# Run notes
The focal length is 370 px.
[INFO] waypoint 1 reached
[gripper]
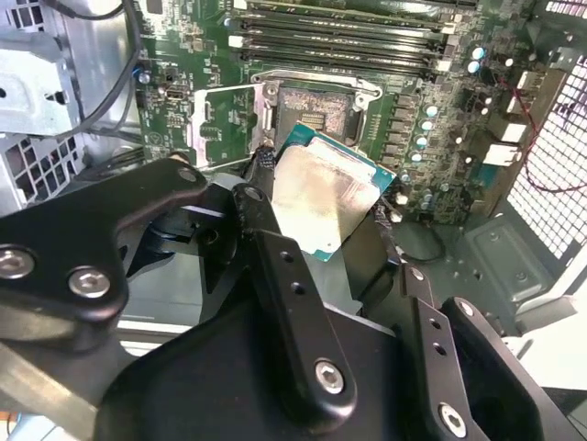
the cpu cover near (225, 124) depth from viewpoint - 30.2 cm
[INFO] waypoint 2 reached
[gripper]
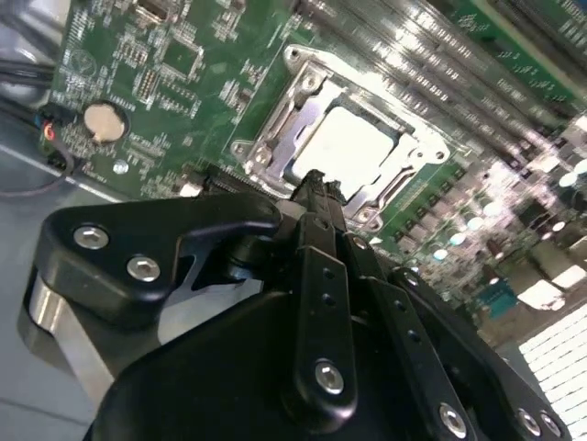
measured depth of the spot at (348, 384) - 6.3 cm
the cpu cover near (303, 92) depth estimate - 17.5 cm
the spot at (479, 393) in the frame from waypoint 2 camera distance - 8.6 cm
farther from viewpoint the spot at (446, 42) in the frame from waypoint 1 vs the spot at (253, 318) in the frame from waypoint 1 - the spot at (446, 42) in the frame from waypoint 1
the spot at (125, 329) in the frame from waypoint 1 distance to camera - 22.5 cm
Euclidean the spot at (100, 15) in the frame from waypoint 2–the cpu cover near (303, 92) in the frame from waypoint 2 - 9.8 cm
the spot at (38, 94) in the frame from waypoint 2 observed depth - 19.8 cm
